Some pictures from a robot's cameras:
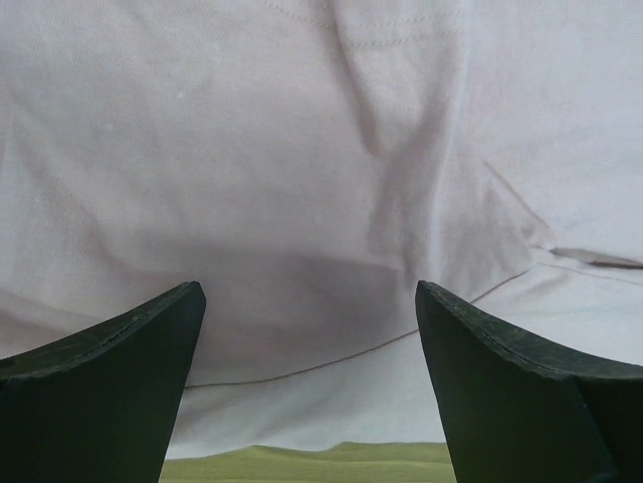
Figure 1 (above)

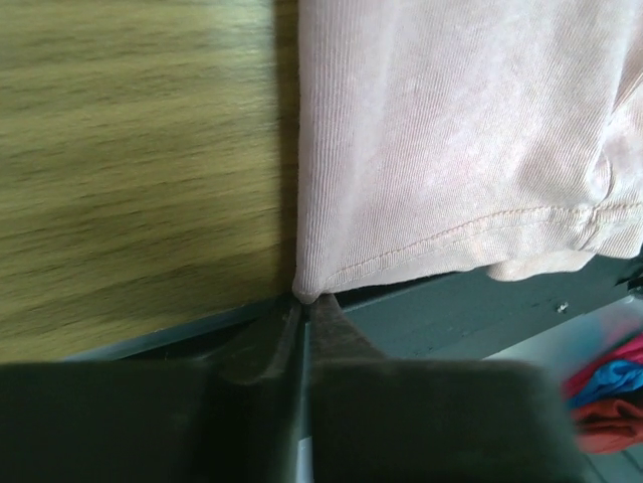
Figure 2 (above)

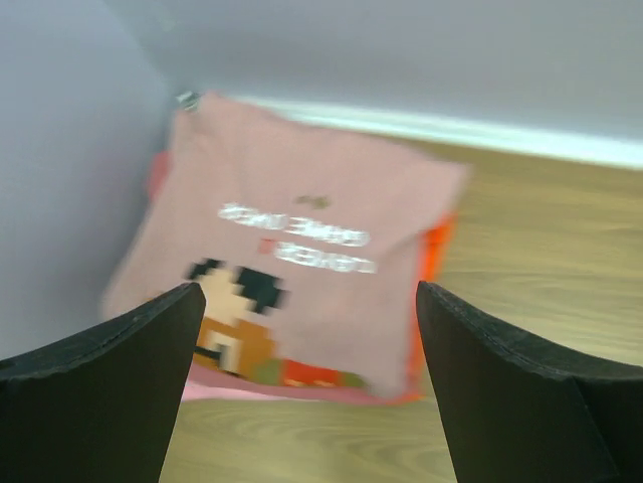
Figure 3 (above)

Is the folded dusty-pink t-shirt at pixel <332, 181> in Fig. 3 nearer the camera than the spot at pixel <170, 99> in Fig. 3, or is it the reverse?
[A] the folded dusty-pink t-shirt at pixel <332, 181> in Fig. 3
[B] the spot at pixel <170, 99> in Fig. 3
[A] the folded dusty-pink t-shirt at pixel <332, 181> in Fig. 3
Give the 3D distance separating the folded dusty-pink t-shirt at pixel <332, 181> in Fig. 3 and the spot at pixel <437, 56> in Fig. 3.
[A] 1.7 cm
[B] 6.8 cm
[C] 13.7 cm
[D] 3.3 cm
[C] 13.7 cm
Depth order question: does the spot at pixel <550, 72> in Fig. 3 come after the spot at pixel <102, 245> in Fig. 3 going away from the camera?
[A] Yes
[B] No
[B] No
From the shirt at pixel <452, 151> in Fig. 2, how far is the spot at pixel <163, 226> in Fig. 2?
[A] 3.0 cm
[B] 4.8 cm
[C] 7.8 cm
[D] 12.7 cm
[C] 7.8 cm
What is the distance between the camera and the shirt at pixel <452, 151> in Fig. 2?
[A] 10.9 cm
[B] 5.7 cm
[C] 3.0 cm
[A] 10.9 cm
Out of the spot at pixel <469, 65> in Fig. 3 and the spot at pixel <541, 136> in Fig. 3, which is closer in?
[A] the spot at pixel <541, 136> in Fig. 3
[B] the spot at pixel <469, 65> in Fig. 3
[B] the spot at pixel <469, 65> in Fig. 3
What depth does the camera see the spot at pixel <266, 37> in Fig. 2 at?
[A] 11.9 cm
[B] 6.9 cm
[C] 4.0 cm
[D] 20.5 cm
[B] 6.9 cm
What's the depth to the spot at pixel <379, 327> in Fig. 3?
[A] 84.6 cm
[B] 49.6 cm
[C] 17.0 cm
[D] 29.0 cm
[D] 29.0 cm
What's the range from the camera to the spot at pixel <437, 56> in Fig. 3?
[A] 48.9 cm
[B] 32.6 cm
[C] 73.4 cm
[B] 32.6 cm
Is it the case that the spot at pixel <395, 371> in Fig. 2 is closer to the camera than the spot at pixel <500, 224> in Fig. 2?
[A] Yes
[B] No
[A] Yes
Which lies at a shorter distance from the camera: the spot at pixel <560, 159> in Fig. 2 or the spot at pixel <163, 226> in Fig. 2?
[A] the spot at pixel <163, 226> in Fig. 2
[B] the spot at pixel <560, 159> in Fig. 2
[A] the spot at pixel <163, 226> in Fig. 2
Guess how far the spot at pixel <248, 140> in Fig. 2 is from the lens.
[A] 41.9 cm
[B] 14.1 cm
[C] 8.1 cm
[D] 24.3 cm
[C] 8.1 cm
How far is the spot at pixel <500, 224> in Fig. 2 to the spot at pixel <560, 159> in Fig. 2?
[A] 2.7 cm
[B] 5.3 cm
[A] 2.7 cm
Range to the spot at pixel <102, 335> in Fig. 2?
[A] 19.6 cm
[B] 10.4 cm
[B] 10.4 cm
